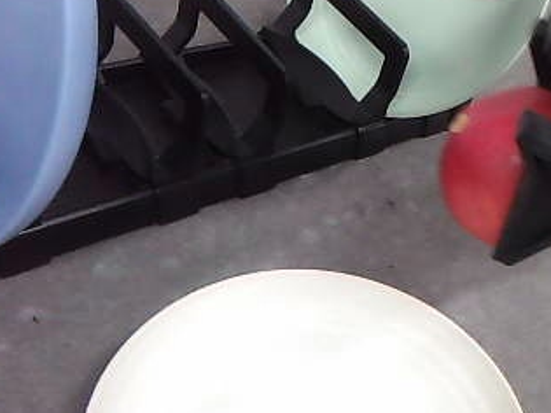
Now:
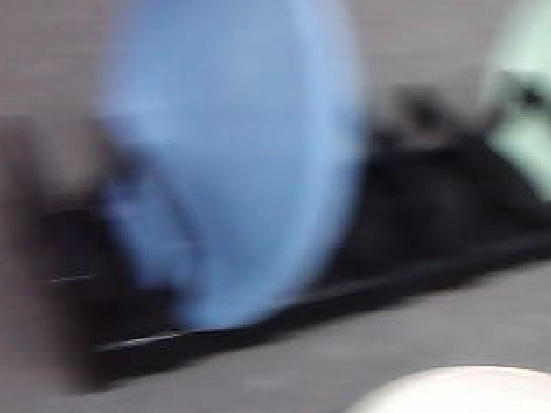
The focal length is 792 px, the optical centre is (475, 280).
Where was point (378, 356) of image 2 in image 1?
[165, 271]
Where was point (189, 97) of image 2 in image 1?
out of view
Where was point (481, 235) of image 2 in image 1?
[271, 138]
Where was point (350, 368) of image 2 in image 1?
[133, 286]
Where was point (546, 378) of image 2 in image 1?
[343, 280]
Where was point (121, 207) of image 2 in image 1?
out of view
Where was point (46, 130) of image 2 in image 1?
out of view
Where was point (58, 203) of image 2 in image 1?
out of view
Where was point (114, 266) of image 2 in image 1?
out of view
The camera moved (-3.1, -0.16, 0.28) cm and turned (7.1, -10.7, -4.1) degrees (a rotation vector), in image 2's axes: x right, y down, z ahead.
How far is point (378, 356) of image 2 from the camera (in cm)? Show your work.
Match in image 1: (165, 271)
Lens distortion: small
With the camera's turn undone = (165, 271) rotated by (-7.1, 10.7, 4.1) degrees = (323, 352)
Parallax in x = 323 - 378 = -55 px
Pixels from centre = 323 - 475 = -152 px
Depth = (focal length * move right - pixels from centre * move ahead) / parallax = (792 * (-3.1) - (-152) * 0.28) / (-55) = (-2455.2 - (-42.56)) / (-55) = -2412.64 / (-55) = 43.9 cm
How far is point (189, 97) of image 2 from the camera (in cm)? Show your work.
Match in image 1: out of view, so can't triangulate
Depth ≈ 44.8 cm
